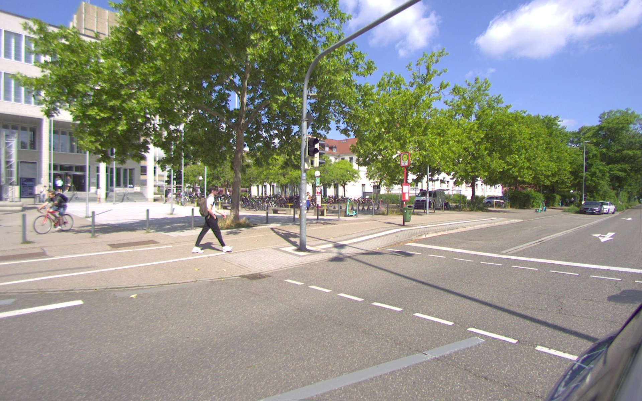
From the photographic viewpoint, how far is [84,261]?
744 centimetres

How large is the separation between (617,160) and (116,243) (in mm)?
71437

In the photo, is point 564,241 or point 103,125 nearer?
point 103,125

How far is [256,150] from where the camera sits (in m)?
18.0

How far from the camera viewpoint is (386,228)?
43.6ft

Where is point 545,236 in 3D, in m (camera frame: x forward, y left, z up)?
(13.49, -9.32, -1.56)

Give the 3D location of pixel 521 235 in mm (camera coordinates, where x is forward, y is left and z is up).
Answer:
(13391, -8277, -1521)

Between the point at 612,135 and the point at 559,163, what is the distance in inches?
1186

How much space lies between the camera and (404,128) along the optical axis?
21.4 m

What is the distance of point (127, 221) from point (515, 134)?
102 feet

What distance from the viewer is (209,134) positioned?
49.7 ft

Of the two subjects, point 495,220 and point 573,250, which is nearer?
point 573,250

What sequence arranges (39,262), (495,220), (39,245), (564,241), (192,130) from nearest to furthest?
1. (39,262)
2. (39,245)
3. (564,241)
4. (192,130)
5. (495,220)

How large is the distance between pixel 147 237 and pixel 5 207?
70.7ft

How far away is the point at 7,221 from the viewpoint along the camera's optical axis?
16.4m

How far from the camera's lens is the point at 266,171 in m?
30.3

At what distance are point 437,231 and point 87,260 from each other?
11.6 metres

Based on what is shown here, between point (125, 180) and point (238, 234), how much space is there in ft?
144

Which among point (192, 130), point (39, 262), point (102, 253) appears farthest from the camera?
point (192, 130)

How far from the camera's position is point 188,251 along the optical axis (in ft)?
28.8

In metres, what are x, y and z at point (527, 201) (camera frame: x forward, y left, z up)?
(43.85, -27.81, -0.60)

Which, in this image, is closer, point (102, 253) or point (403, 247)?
point (102, 253)

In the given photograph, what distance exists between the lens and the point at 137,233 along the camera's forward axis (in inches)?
439
